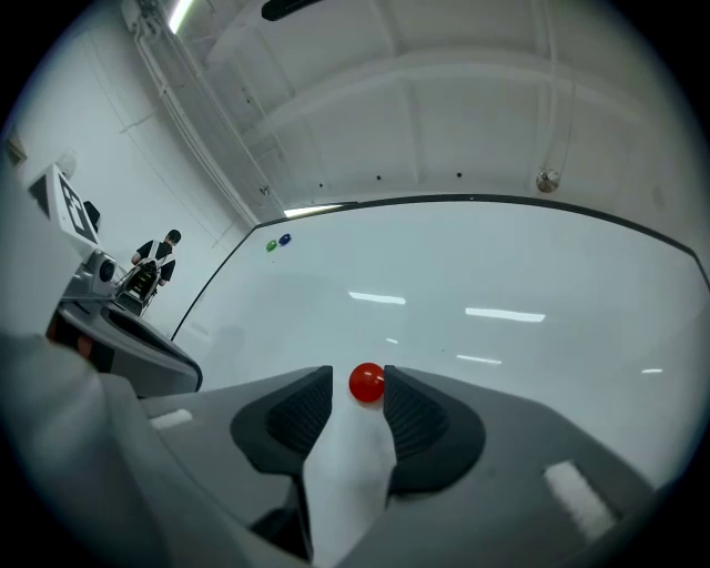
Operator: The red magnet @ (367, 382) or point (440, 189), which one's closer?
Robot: The red magnet @ (367, 382) is the nearer one.
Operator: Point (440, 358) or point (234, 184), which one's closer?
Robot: Point (440, 358) is the nearer one.
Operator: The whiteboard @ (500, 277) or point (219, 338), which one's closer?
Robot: The whiteboard @ (500, 277) is the nearer one.
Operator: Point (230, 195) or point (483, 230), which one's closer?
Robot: Point (483, 230) is the nearer one.
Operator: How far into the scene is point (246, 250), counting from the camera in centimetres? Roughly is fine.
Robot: Somewhere near 42 centimeters.
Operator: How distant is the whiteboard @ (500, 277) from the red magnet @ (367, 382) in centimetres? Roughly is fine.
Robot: ~15 centimeters
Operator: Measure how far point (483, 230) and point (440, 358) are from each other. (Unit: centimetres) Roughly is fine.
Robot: Approximately 15 centimeters.
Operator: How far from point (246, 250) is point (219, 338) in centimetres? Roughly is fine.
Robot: approx 27 centimeters
